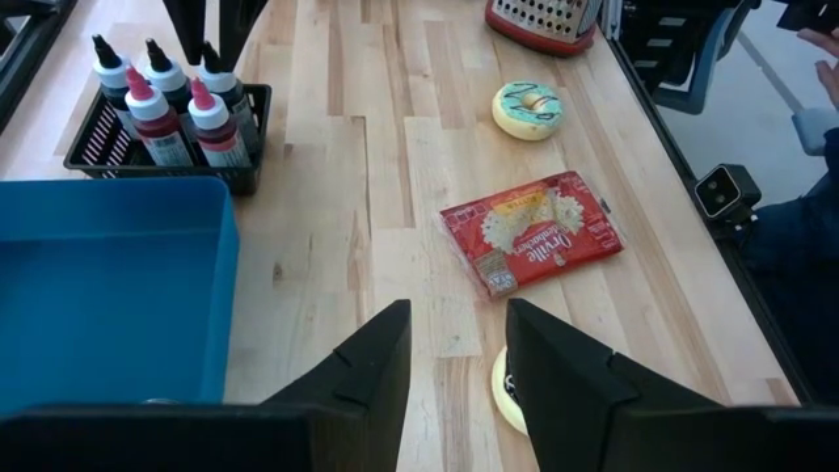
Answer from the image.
Which way would a fan aimed from the donut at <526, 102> at the small dark bottle at <223, 83> push the air, right or left as seen by the camera?
Left

If a robot told to pick up whichever of the donut or the small dark bottle at <223, 83> is on the right grabbed the wrong one, which did it grab?
The small dark bottle

